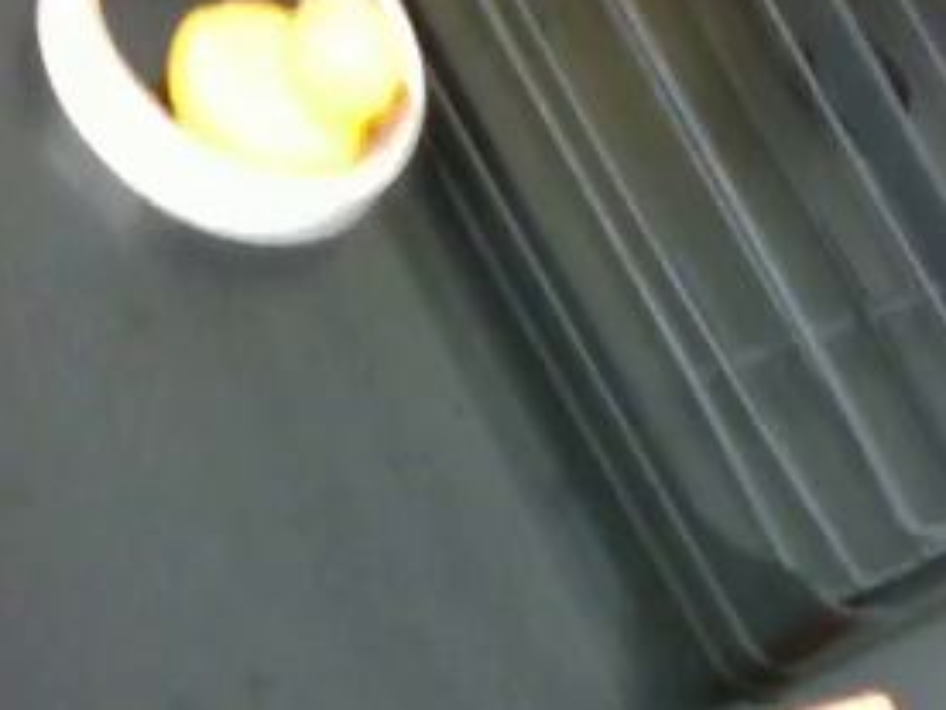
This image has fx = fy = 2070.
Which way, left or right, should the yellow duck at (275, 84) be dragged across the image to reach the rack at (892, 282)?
right
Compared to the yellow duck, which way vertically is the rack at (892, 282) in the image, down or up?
down
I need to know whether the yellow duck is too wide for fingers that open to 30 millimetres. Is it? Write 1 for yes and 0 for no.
1
